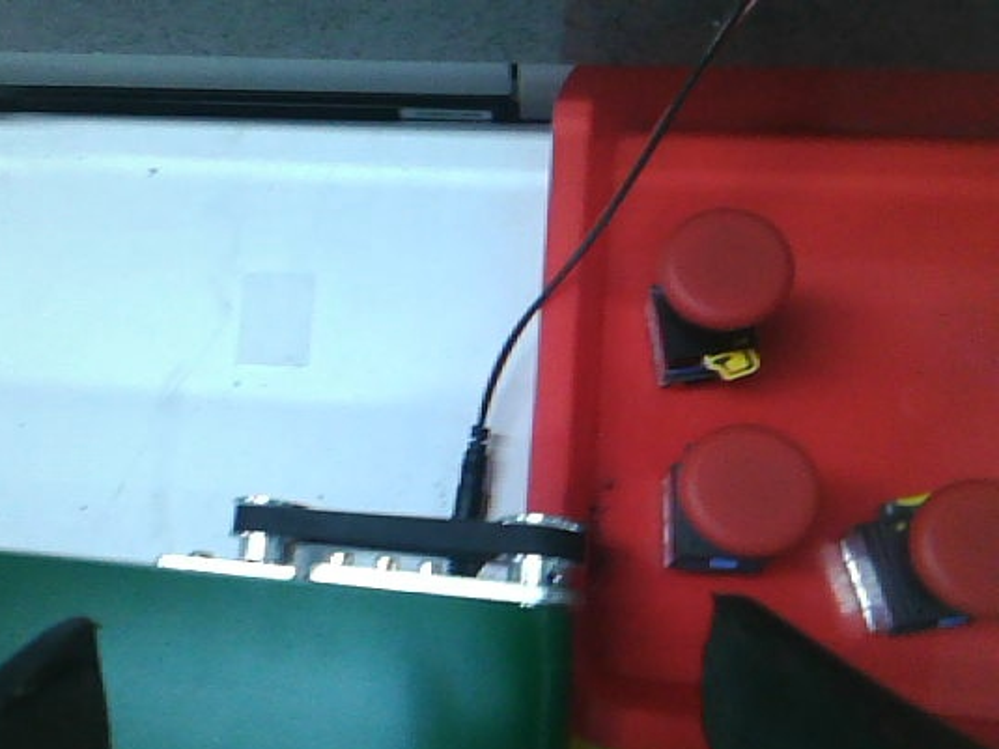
forward reach from fingertips to the red tray at (872, 167) (centimeters) ... 26
fingers to the red button at (727, 269) forward along the gripper's pointing direction (centimeters) ... 17
offset from gripper axis to the red button at (727, 269) (centimeters; use signs: + is right and up) ... (+9, +2)
the red tray at (872, 167) sideways correction (centimeters; use signs: + is right) ... +17
